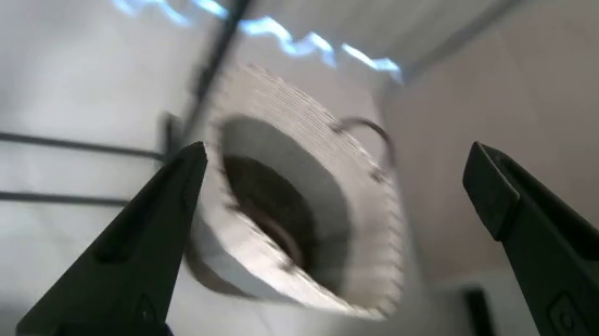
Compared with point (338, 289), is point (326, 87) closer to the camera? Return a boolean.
false
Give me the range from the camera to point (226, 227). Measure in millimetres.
604
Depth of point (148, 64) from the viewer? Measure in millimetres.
1077
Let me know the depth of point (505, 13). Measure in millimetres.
1118
